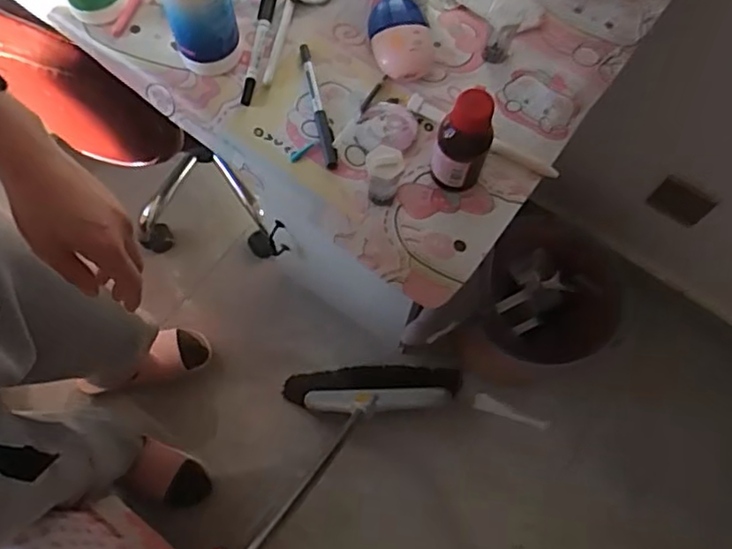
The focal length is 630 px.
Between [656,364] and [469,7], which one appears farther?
[656,364]

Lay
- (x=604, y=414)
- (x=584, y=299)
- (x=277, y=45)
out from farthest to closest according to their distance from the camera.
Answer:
(x=604, y=414) > (x=584, y=299) > (x=277, y=45)

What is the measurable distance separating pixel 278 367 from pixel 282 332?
0.07 metres

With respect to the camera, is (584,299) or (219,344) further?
(219,344)

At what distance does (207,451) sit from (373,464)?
12.68 inches

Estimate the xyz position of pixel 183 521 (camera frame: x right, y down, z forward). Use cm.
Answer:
(-33.4, 45.1, 113.5)

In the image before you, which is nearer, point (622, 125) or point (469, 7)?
point (469, 7)

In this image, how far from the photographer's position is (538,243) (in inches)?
43.13

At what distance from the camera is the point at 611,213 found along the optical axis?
121.6cm

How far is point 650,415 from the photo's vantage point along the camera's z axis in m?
1.23

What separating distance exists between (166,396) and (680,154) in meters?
1.05

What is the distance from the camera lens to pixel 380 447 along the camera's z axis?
1.22 meters

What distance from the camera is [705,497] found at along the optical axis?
3.932 feet

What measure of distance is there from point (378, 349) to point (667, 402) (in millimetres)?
571

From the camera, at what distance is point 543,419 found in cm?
122.4

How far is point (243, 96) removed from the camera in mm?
585

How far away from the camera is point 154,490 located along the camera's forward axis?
1.15 metres

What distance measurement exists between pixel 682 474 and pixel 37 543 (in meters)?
1.10

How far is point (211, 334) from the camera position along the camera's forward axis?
127.7 cm

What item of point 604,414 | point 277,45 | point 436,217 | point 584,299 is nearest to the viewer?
point 436,217

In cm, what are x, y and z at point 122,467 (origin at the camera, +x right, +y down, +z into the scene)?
(-39.7, 31.4, 100.9)

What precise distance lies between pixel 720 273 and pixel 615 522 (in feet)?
1.67

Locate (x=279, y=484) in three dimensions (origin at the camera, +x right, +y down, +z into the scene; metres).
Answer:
(-0.163, 0.395, 1.175)
